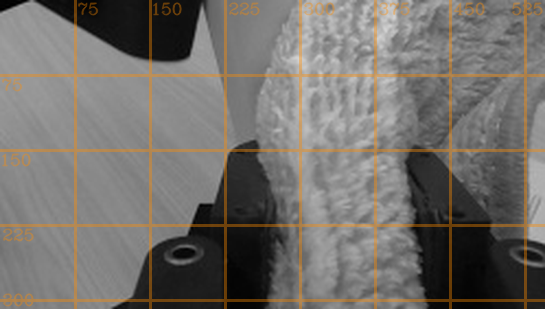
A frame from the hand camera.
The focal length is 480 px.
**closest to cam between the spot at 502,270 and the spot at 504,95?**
The spot at 502,270.

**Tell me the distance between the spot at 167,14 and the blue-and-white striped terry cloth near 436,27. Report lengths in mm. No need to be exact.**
51 mm.

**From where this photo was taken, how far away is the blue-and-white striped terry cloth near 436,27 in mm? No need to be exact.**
88 mm.

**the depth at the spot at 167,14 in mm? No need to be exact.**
92 mm.

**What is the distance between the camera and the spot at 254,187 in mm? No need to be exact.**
82 mm.

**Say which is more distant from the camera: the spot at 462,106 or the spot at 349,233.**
The spot at 462,106.

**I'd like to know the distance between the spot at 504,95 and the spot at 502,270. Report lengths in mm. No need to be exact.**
46 mm.

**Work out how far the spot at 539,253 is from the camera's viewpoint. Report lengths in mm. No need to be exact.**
68 mm.

